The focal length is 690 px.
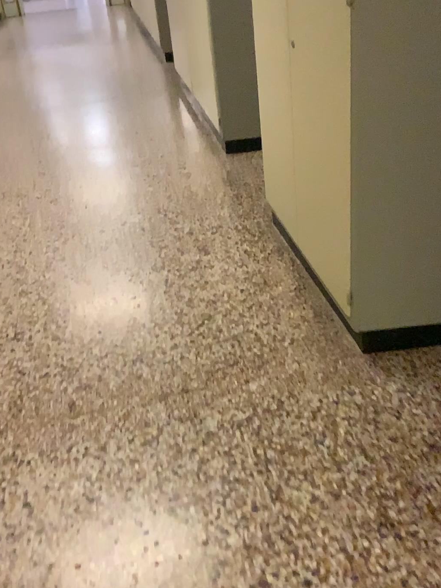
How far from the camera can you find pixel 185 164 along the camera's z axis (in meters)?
4.48

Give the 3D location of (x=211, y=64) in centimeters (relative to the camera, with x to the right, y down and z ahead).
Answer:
(-6, -145, 437)

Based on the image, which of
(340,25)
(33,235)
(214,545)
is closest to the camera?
(214,545)

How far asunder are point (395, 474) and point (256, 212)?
6.65 feet

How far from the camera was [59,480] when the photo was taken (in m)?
2.01

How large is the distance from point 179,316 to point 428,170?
1159 millimetres

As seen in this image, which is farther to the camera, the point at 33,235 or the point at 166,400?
the point at 33,235

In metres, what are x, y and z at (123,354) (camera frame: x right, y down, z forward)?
(-0.36, 0.23, 2.57)

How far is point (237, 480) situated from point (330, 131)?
3.77 feet

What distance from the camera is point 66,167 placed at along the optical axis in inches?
186

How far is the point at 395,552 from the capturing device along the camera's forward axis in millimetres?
1646

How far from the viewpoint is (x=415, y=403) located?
2.13 metres

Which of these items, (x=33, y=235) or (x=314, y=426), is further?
(x=33, y=235)

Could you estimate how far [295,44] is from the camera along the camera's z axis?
2.37 meters

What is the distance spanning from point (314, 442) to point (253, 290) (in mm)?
987

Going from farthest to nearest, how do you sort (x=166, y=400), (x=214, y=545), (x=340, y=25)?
(x=166, y=400) > (x=340, y=25) > (x=214, y=545)

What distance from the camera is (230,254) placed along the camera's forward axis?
3.22m

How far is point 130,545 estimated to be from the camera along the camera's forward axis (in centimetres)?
177

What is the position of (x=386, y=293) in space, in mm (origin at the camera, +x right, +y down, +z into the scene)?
(545, -1, 2244)

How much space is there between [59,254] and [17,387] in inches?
44.4

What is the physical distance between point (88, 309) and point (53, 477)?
100 cm

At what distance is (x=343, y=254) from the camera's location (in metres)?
2.27
